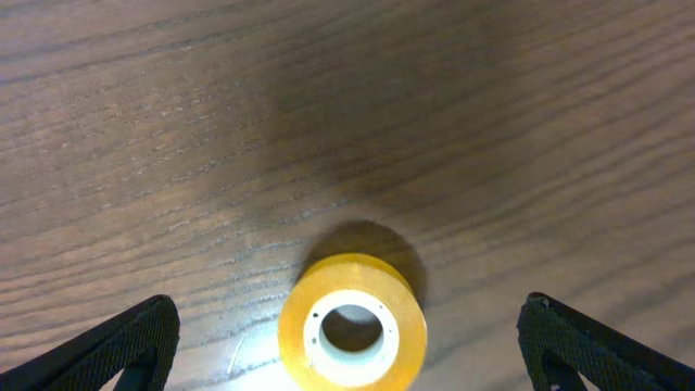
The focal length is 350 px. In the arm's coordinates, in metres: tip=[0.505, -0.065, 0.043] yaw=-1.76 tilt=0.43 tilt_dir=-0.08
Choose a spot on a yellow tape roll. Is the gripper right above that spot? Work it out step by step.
Yellow tape roll: at (351, 280)
Spot straight below the gripper: (348, 289)
Gap right in the picture ≈ 0.000 m
Gap up in the picture ≈ 0.003 m
Picture right, in the arm's axes = (cos(yaw), sin(yaw)) = (cos(-1.76), sin(-1.76)) = (-0.188, -0.982)
Picture up, in the arm's axes = (-sin(yaw), cos(yaw)) = (0.982, -0.188)
Move = gap right × picture right + gap up × picture up = 0.000 × (-0.188, -0.982) + 0.003 × (0.982, -0.188) = (0.003, -0.001) m
New position = tip + move = (0.505, -0.065) + (0.003, -0.001) = (0.508, -0.066) m
Length of the move = √(0.003² + (-0.001)²) = 0.003 m
Lined up (within 0.02 m)? 0.003 < 0.02, so yes
